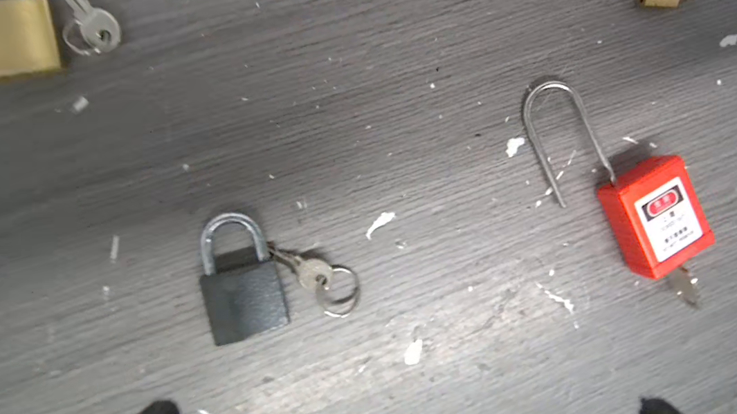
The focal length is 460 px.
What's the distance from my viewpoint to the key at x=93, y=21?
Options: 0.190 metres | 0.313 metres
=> 0.190 metres
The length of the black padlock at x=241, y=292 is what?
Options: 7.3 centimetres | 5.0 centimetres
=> 5.0 centimetres
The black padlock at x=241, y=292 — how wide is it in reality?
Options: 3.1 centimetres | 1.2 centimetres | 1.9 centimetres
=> 3.1 centimetres
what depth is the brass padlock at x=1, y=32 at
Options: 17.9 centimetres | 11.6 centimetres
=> 17.9 centimetres
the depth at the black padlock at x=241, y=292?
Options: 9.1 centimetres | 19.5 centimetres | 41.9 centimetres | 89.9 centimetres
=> 19.5 centimetres
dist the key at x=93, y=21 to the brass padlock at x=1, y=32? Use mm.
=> 31 millimetres
